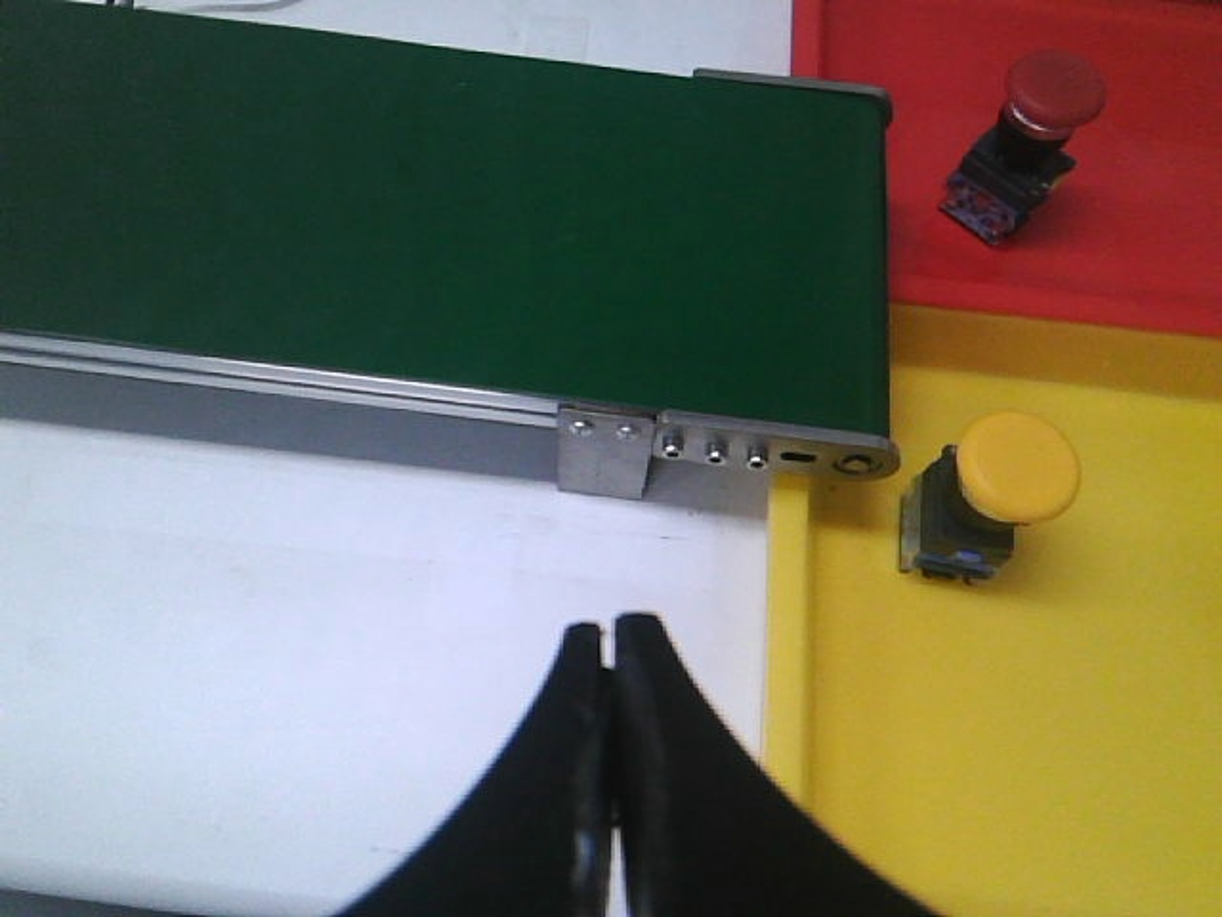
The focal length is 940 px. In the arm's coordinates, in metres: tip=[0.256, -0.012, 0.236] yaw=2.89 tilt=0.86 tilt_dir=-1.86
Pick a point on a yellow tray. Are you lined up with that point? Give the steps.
Yellow tray: pixel (1007, 740)
Going straight down, the gripper lands at: (596, 856)
Offset right in the picture: about 0.144 m
Offset up in the picture: about 0.037 m
Picture right, in the arm's axes = (cos(yaw), sin(yaw)) = (cos(2.89), sin(2.89)) = (-0.969, 0.249)
Picture up, in the arm's axes = (-sin(yaw), cos(yaw)) = (-0.249, -0.969)
Move = offset right * picture right + offset up * picture up = 0.144 * (-0.969, 0.249) + 0.037 * (-0.249, -0.969) = (-0.149, 0.000) m
New position = tip + move = (0.256, -0.012) + (-0.149, 0.000) = (0.107, -0.012) m
Length of the move = sqrt((-0.149)^2 + 0.000^2) = 0.149 m
Lined up (within 0.02 m)? 0.149 >= 0.02, so no
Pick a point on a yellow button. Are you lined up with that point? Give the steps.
Yellow button: pixel (1020, 472)
Going straight down, the gripper lands at: (596, 856)
Offset right in the picture: about 0.132 m
Offset up in the picture: about 0.103 m
Picture right, in the arm's axes = (cos(yaw), sin(yaw)) = (cos(2.89), sin(2.89)) = (-0.969, 0.249)
Picture up, in the arm's axes = (-sin(yaw), cos(yaw)) = (-0.249, -0.969)
Move = offset right * picture right + offset up * picture up = 0.132 * (-0.969, 0.249) + 0.103 * (-0.249, -0.969) = (-0.154, -0.067) m
New position = tip + move = (0.256, -0.012) + (-0.154, -0.067) = (0.102, -0.079) m
Length of the move = sqrt((-0.154)^2 + (-0.067)^2) = 0.168 m
Lined up (within 0.02 m)? 0.168 >= 0.02, so no
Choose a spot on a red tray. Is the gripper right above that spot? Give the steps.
Red tray: pixel (1121, 249)
Going straight down, the gripper lands at: (596, 856)
Offset right in the picture: about 0.238 m
Offset up in the picture: about 0.250 m
Picture right, in the arm's axes = (cos(yaw), sin(yaw)) = (cos(2.89), sin(2.89)) = (-0.969, 0.249)
Picture up, in the arm's axes = (-sin(yaw), cos(yaw)) = (-0.249, -0.969)
Move = offset right * picture right + offset up * picture up = 0.238 * (-0.969, 0.249) + 0.250 * (-0.249, -0.969) = (-0.293, -0.183) m
New position = tip + move = (0.256, -0.012) + (-0.293, -0.183) = (-0.037, -0.195) m
Length of the move = sqrt((-0.293)^2 + (-0.183)^2) = 0.345 m
Lined up (within 0.02 m)? 0.345 >= 0.02, so no
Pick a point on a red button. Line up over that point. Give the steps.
Red button: pixel (1054, 86)
Going straight down, the gripper lands at: (596, 856)
Offset right in the picture: about 0.177 m
Offset up in the picture: about 0.264 m
Picture right, in the arm's axes = (cos(yaw), sin(yaw)) = (cos(2.89), sin(2.89)) = (-0.969, 0.249)
Picture up, in the arm's axes = (-sin(yaw), cos(yaw)) = (-0.249, -0.969)
Move = offset right * picture right + offset up * picture up = 0.177 * (-0.969, 0.249) + 0.264 * (-0.249, -0.969) = (-0.237, -0.212) m
New position = tip + move = (0.256, -0.012) + (-0.237, -0.212) = (0.019, -0.224) m
Length of the move = sqrt((-0.237)^2 + (-0.212)^2) = 0.318 m
Lined up already (within 0.02 m)? 0.318 >= 0.02, so no
